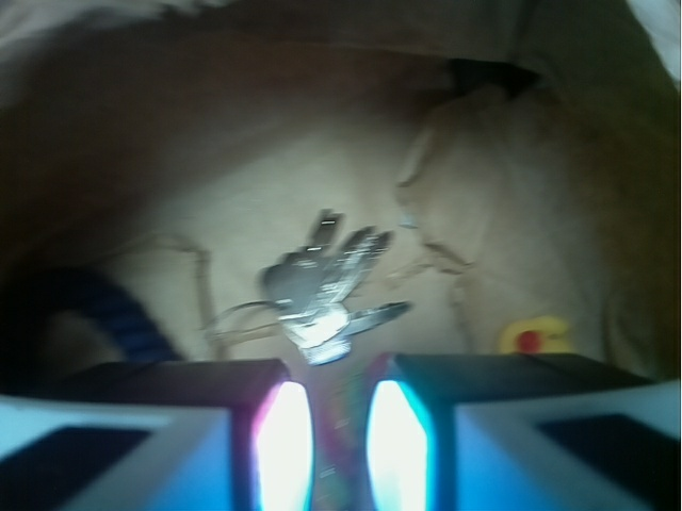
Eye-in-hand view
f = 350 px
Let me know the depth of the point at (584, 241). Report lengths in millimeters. The point at (584, 241) sits about 150 mm away.
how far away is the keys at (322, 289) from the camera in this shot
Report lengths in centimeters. That's 16.1 cm.
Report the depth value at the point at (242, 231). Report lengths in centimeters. Looks like 16.4 cm.
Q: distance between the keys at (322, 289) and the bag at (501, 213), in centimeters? Around 9.0 cm.
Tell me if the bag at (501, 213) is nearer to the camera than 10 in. Yes
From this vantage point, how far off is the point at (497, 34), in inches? It's roughly 3.9 in from the lens.
